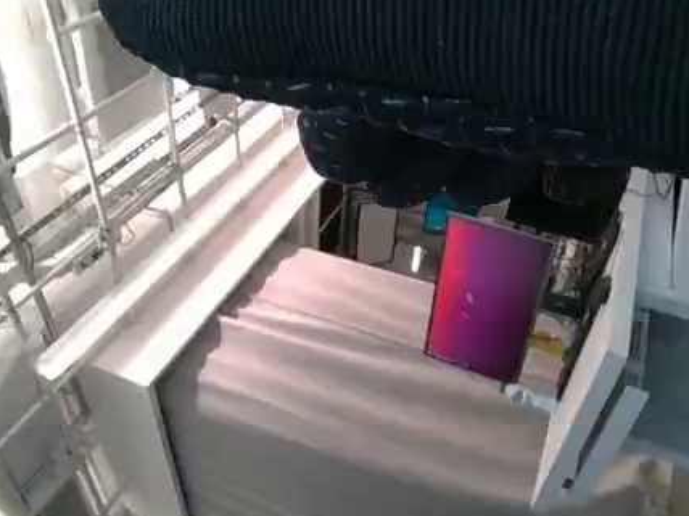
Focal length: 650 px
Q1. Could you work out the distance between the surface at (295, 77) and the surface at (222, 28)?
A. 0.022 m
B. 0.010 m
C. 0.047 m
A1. B

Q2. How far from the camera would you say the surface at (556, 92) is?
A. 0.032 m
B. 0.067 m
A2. B

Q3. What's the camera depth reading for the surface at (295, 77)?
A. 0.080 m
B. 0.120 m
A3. A

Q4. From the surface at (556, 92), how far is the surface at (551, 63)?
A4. 0.003 m.

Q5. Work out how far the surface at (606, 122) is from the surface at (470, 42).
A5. 0.017 m.

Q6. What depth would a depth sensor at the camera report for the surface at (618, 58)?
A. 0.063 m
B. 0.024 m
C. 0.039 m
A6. A

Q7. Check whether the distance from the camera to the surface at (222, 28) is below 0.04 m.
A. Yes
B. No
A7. B

